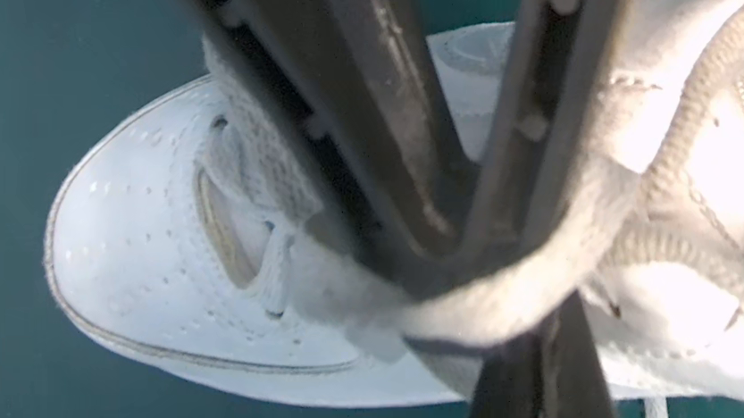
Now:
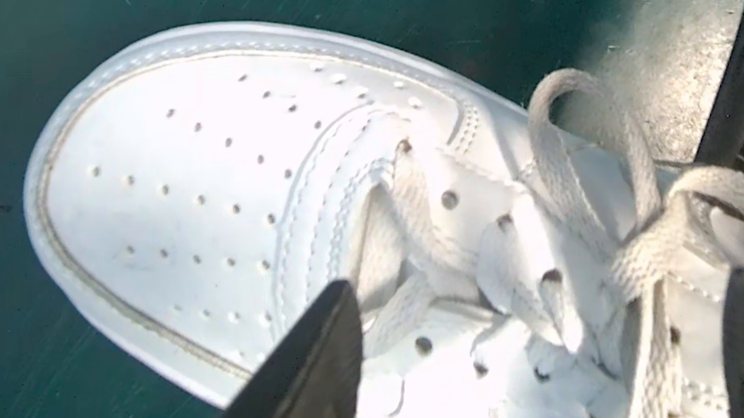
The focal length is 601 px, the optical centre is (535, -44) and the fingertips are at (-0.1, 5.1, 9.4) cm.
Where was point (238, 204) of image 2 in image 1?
[148, 233]
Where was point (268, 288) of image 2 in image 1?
[193, 288]
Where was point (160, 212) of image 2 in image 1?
[112, 264]
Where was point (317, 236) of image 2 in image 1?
[190, 230]
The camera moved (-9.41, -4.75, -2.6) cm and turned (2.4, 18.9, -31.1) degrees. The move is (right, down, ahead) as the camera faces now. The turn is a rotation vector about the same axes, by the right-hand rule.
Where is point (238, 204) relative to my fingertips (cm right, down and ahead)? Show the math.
Match in image 1: (148, 233)
Lens distortion: small
Without the rotation = (148, 233) rotated by (-2.4, -18.9, 31.1) degrees = (-385, -30)
Parallax in x = -385 - 238 = -623 px
Pixels from centre = -385 - 535 = -920 px
Depth = (focal length * move right - pixels from centre * move ahead) / parallax = (601 * (-9.41) - (-920) * (-2.6)) / (-623) = (-5655.41 - 2392) / (-623) = -8047.41 / (-623) = 12.9 cm
Right of the camera: about -6.3 cm
Down from the camera: about 4.9 cm
From the fingertips = (right, down, depth) - fingertips = (-6.3, 4.9, 12.9) - (-0.1, 5.1, 9.4) = (-6.2, -0.2, 3.5) cm
Is that point where the fingertips would close? no
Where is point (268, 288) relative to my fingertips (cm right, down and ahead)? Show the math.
Match in image 1: (193, 288)
Lens distortion: small
Without the rotation = (193, 288) rotated by (-2.4, -18.9, 31.1) degrees = (-359, 69)
Parallax in x = -359 - 268 = -627 px
Pixels from centre = -359 - 535 = -894 px
Depth = (focal length * move right - pixels from centre * move ahead) / parallax = (601 * (-9.41) - (-894) * (-2.6)) / (-627) = (-5655.41 - 2324.4) / (-627) = -7979.81 / (-627) = 12.7 cm
Right of the camera: about -5.6 cm
Down from the camera: about 6.5 cm
From the fingertips = (right, down, depth) - fingertips = (-5.6, 6.5, 12.7) - (-0.1, 5.1, 9.4) = (-5.5, 1.4, 3.3) cm
Is that point where the fingertips would close? no
